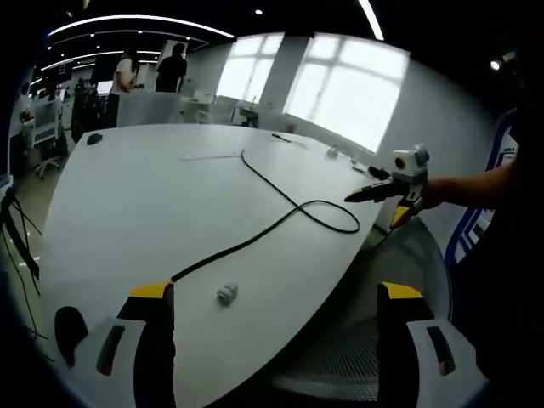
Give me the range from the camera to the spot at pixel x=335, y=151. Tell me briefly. Approximately 5.1 feet.
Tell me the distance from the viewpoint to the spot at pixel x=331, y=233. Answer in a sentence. It's roughly 1.5 feet from the lens.
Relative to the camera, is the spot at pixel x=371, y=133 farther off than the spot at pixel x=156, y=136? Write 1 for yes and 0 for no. 1
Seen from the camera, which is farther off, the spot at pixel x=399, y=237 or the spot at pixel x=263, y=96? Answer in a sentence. The spot at pixel x=263, y=96 is deeper.
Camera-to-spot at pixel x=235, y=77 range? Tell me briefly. 11.6 feet.
